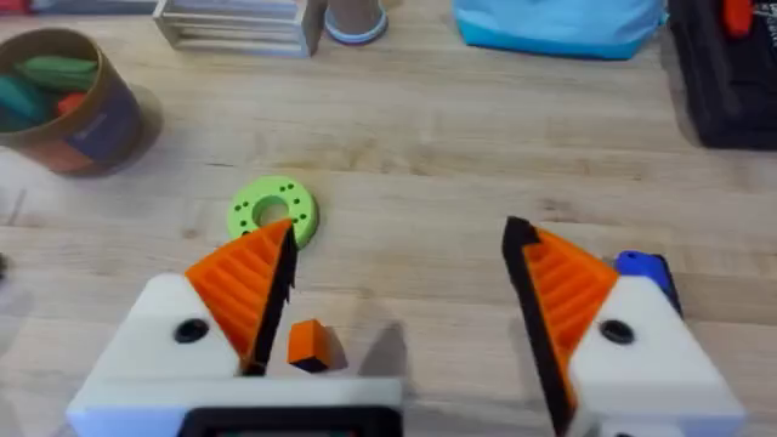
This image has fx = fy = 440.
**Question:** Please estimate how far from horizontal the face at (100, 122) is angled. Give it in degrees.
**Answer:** Roughly 84°

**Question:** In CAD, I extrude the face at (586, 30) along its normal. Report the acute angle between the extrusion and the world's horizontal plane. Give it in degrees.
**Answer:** Roughly 31°

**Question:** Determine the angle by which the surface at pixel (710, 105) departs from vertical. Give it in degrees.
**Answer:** Roughly 2°

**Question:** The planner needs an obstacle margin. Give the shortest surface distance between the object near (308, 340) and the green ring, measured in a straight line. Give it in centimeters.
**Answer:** Roughly 7.8 cm

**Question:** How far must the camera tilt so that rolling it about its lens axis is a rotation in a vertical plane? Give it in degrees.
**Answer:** Roughly 66°

